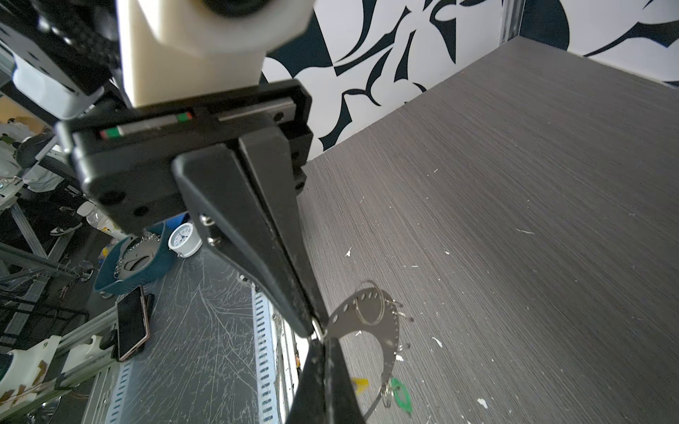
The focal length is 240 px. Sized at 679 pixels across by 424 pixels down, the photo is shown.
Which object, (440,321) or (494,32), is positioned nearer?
(440,321)

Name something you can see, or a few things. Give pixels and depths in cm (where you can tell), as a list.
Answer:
- green key [400, 394]: 33.0 cm
- keyring [370, 319]
- yellow key [360, 383]

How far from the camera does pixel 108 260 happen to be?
72.8 centimetres

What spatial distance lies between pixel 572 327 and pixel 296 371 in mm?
391

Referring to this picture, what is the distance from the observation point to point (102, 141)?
78 millimetres

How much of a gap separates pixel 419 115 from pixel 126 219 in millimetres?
650

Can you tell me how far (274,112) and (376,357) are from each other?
372 millimetres

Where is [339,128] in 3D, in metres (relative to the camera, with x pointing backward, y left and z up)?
(-0.732, -0.047, 0.250)

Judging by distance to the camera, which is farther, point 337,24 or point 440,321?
point 337,24

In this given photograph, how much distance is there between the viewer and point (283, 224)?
93mm

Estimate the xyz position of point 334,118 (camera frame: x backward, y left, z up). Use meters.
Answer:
(-0.705, -0.030, 0.267)

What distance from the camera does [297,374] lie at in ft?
1.310

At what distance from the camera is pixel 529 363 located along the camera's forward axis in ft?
0.968

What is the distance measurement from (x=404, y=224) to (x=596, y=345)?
0.908ft

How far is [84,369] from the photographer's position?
0.588 metres

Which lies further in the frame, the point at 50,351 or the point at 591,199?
the point at 50,351

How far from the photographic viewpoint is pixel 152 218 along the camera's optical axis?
114 millimetres

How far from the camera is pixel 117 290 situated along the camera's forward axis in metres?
0.666
